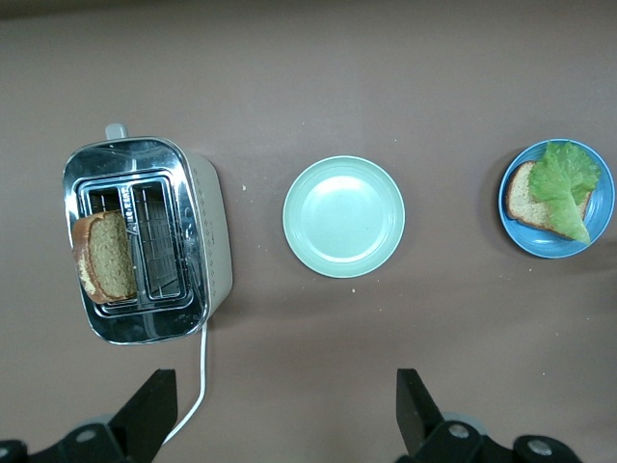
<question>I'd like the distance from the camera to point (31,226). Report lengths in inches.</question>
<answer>Maybe 24.2 in.</answer>
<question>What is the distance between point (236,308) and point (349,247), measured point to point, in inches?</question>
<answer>About 8.6 in.</answer>
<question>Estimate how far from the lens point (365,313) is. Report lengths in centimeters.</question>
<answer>It's 64.4 cm away.</answer>
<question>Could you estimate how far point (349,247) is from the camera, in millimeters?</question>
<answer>Roughly 627 mm.</answer>
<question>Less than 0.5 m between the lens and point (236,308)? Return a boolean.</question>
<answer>false</answer>
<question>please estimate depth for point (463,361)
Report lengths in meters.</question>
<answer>Roughly 0.657 m.</answer>
